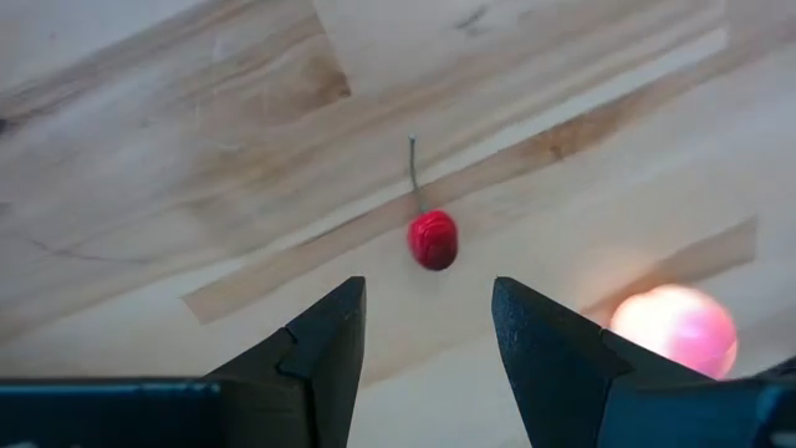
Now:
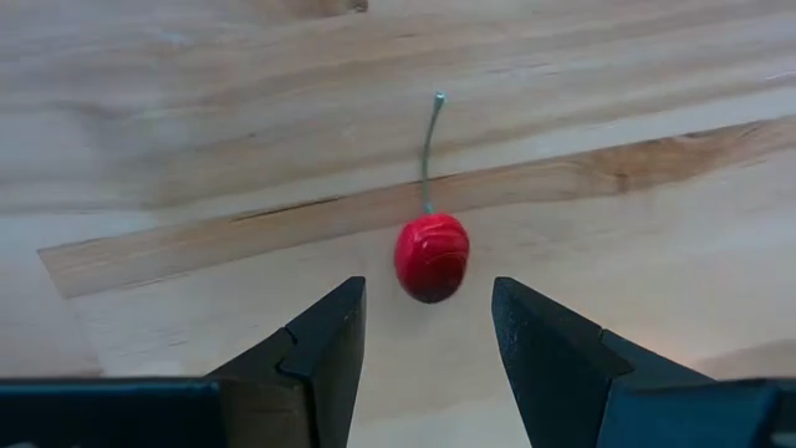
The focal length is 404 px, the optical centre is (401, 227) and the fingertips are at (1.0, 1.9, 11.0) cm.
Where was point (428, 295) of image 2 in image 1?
[435, 266]
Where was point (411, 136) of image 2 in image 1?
[400, 163]
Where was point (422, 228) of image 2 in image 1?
[422, 223]
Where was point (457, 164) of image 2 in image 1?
[437, 172]
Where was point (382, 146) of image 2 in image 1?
[383, 175]
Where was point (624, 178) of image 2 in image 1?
[558, 149]
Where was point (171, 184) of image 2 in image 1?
[252, 235]
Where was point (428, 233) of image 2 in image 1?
[426, 226]
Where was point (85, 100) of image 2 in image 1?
[187, 198]
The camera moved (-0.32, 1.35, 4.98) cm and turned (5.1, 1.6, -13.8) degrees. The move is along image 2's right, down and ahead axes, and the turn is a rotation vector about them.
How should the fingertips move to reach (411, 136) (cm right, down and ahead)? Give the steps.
Match in image 1: (400, 163)
Lens distortion: small
With the camera's turn undone = (400, 163) rotated by (-5.1, -1.6, 13.8) degrees = (400, 199)
Parallax in y = 199 - 136 = 63 px
Pixels from centre = 199 - 227 = -28 px
Depth = (focal length * move down - pixels from centre * move ahead) / parallax = (404 * 1.35 - (-28) * 4.98) / 63 = (545.4 - (-139.44)) / 63 = 684.84 / 63 = 10.9 cm
Right of the camera = (x - centre x) * depth / focal length = (411 - 401) * 10.9 / 404 = 0.3 cm
Down from the camera = (y - centre y) * depth / focal length = (136 - 227) * 10.9 / 404 = -2.5 cm
Offset = (right, down, depth) - fingertips = (0.3, -2.5, 10.9) - (1.0, 1.9, 11.0) = (-0.7, -4.4, -0.1) cm
Is that point where the fingertips would close? no
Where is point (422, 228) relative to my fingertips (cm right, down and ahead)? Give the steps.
Match in image 1: (422, 223)
Lens distortion: small
With the camera's turn undone = (422, 223) rotated by (-5.1, -1.6, 13.8) degrees = (407, 262)
Parallax in y = 262 - 228 = 34 px
Pixels from centre = 262 - 227 = 35 px
Depth = (focal length * move down - pixels from centre * move ahead) / parallax = (404 * 1.35 - 35 * 4.98) / 34 = (545.4 - 174.3) / 34 = 371.1 / 34 = 10.9 cm
Right of the camera = (x - centre x) * depth / focal length = (422 - 401) * 10.9 / 404 = 0.6 cm
Down from the camera = (y - centre y) * depth / focal length = (228 - 227) * 10.9 / 404 = 0.0 cm
Offset = (right, down, depth) - fingertips = (0.6, 0.0, 10.9) - (1.0, 1.9, 11.0) = (-0.4, -1.9, -0.1) cm
Is that point where the fingertips would close? maybe
